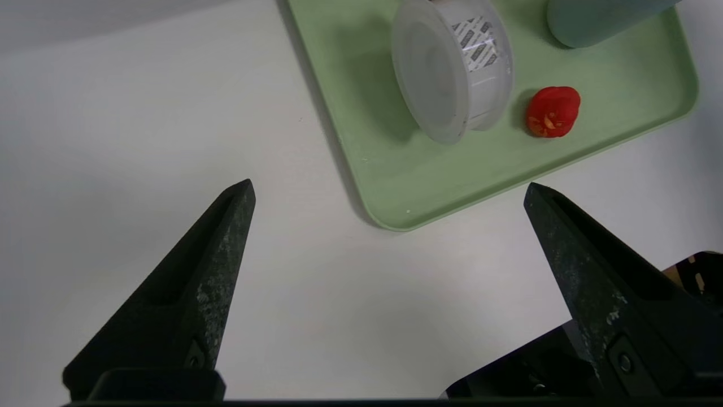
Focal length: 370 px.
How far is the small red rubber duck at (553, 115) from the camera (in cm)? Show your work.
Real size ≈ 4.5 cm
Opposite edges: (553, 86), (553, 137)
Apparent size = 137 - 86 = 51 px
Distance from the camera = focal length * real size / apparent size = 370 * 4.5 / 51 = 32.6 cm
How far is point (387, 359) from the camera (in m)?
0.307
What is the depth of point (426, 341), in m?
0.315
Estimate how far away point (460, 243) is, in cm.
32.6
